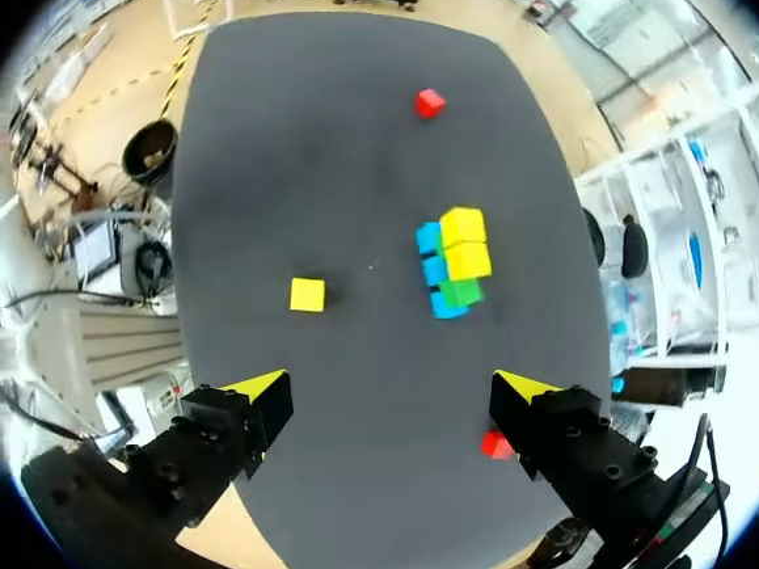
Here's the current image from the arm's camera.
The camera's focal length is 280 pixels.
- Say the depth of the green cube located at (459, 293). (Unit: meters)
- about 0.270 m
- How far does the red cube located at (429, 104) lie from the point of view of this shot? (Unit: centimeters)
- about 33.9 cm
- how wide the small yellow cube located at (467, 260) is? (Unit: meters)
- about 0.041 m
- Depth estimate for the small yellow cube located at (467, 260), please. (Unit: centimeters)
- about 24.4 cm
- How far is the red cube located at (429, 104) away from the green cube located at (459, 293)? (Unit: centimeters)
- about 27.3 cm
